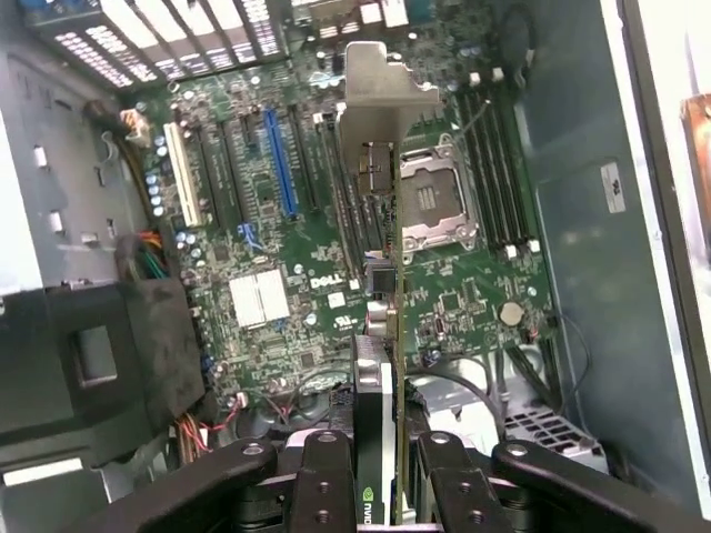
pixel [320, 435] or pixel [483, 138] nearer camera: Pixel [320, 435]
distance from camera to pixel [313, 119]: 35.2 cm
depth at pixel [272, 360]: 37.9 cm
